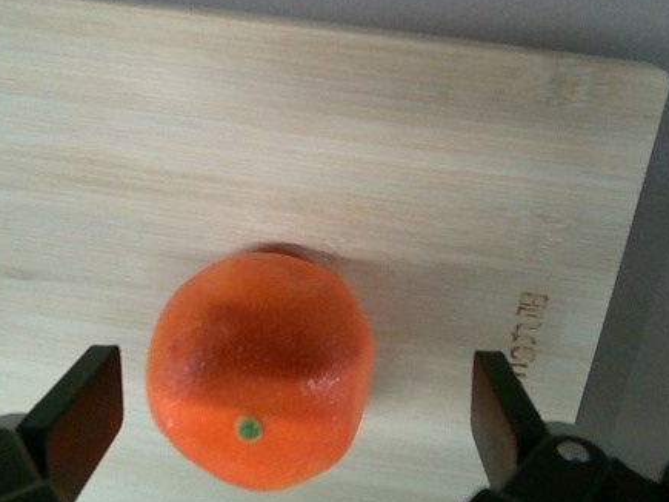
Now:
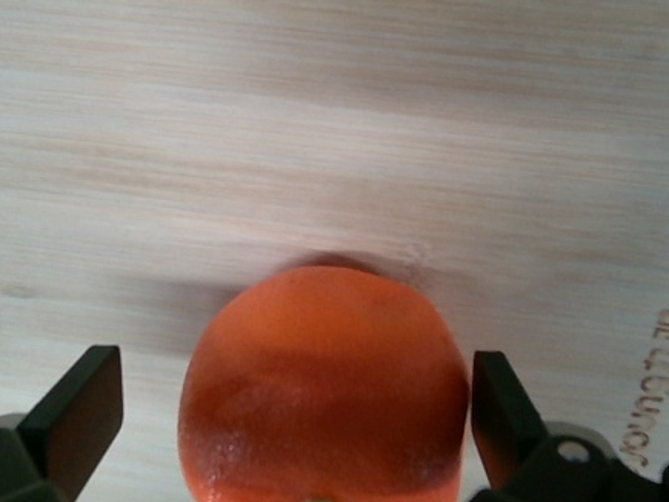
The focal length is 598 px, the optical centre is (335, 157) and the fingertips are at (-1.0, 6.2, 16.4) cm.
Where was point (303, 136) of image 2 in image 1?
[247, 152]
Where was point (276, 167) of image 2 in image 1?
[226, 176]
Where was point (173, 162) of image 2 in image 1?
[147, 171]
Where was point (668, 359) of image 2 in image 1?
[529, 332]
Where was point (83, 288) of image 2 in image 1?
[71, 272]
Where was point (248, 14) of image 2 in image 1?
[207, 60]
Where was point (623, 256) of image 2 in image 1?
[490, 249]
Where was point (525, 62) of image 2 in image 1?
[410, 101]
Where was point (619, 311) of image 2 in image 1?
[489, 293]
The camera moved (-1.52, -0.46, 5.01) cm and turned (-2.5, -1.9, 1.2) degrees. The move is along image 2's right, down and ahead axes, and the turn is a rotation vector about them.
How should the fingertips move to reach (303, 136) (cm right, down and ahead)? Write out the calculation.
Match in image 1: (247, 152)
Lens distortion: small
With the camera's turn undone = (247, 152) rotated by (2.5, 1.9, -1.2) degrees = (267, 128)
Disparity in x = 267 - 303 = -36 px
Pixels from centre = 267 - 335 = -68 px
Depth = (focal length · move right - pixels from centre · move ahead) / disparity = (598 · (-1.52) - (-68) · 5.01) / (-36) = (-908.96 - (-340.68)) / (-36) = -568.28 / (-36) = 15.8 cm
Right of the camera = (x - centre x) · depth / focal length = (303 - 335) · 15.8 / 598 = -0.8 cm
Down from the camera = (y - centre y) · depth / focal length = (136 - 157) · 15.8 / 598 = -0.6 cm
From the fingertips = (right, down, depth) - fingertips = (-0.8, -0.6, 15.8) - (-1.0, 6.2, 16.4) = (0.2, -6.8, -0.6) cm
If I closed now, would that point be between the fingertips? no
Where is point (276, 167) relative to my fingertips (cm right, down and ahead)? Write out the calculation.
Match in image 1: (226, 176)
Lens distortion: small
With the camera's turn undone = (226, 176) rotated by (2.5, 1.9, -1.2) degrees = (247, 152)
Disparity in x = 247 - 276 = -29 px
Pixels from centre = 247 - 335 = -88 px
Depth = (focal length · move right - pixels from centre · move ahead) / disparity = (598 · (-1.52) - (-88) · 5.01) / (-29) = (-908.96 - (-440.88)) / (-29) = -468.08 / (-29) = 16.1 cm
Right of the camera = (x - centre x) · depth / focal length = (276 - 335) · 16.1 / 598 = -1.6 cm
Down from the camera = (y - centre y) · depth / focal length = (167 - 157) · 16.1 / 598 = 0.3 cm
From the fingertips = (right, down, depth) - fingertips = (-1.6, 0.3, 16.1) - (-1.0, 6.2, 16.4) = (-0.6, -5.9, -0.3) cm
If I closed now, would that point be between the fingertips? no
